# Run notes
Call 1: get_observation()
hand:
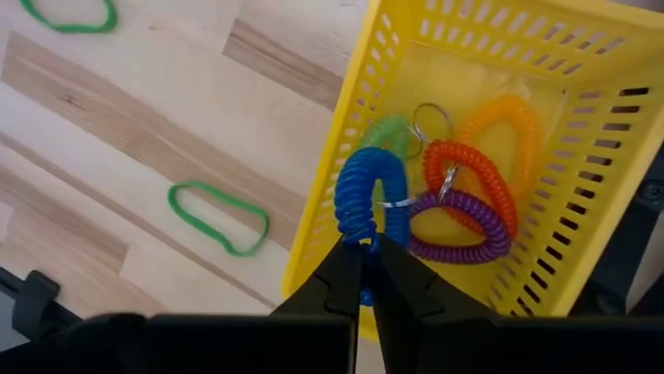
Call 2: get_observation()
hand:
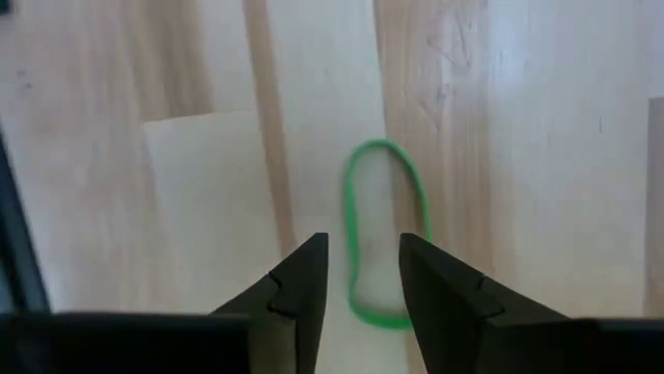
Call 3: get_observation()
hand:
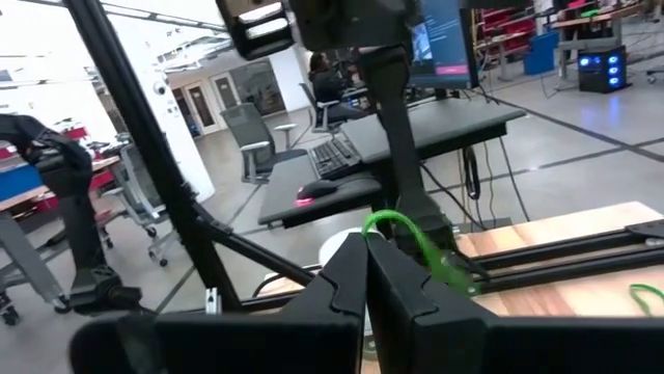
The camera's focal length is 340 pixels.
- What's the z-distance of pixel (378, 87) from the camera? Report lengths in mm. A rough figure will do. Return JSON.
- {"value_mm": 510}
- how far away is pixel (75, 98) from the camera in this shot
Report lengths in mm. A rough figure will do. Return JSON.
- {"value_mm": 3989}
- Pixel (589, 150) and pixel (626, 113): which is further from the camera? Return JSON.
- {"value": "pixel (626, 113)"}
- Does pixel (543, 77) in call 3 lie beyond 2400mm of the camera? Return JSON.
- {"value": true}
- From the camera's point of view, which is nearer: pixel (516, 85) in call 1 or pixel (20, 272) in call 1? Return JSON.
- {"value": "pixel (516, 85) in call 1"}
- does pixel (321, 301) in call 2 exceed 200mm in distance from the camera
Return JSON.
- {"value": false}
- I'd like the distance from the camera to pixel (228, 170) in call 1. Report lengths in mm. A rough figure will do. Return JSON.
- {"value_mm": 217}
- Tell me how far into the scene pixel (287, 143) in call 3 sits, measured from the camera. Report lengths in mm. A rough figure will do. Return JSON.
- {"value_mm": 3536}
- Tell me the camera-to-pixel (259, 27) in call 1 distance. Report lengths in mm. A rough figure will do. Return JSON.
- {"value_mm": 197}
